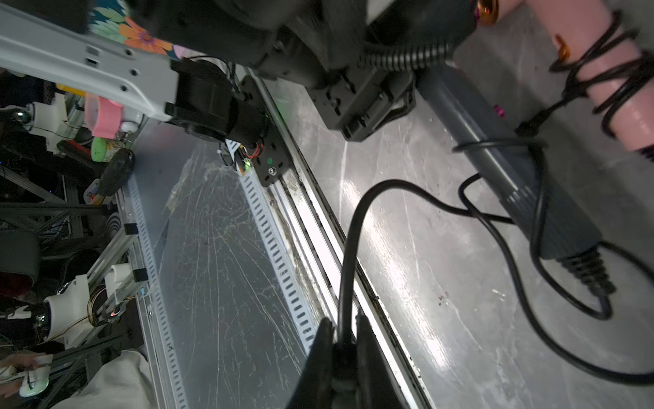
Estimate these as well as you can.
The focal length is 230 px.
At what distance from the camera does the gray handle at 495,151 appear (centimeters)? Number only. 15.8
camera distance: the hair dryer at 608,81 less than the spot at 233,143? yep
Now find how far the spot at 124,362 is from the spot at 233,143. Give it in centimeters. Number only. 73.1
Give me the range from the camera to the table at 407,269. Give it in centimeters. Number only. 28.5
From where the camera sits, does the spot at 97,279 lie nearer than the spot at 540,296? nope
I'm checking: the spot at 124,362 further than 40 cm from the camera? yep
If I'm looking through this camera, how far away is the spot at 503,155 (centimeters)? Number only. 15.7
